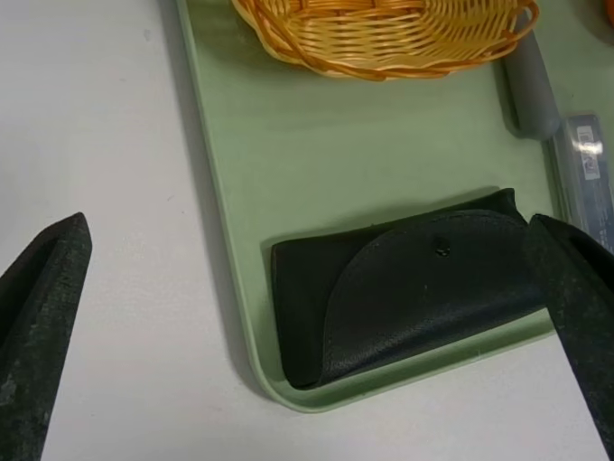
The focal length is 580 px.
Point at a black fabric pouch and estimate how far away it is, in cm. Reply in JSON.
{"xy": [394, 288], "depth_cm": 28.1}
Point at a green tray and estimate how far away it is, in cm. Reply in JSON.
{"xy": [342, 155], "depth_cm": 31.8}
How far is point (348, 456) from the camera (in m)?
0.308
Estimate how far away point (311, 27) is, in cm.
30.3
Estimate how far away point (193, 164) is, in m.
0.291
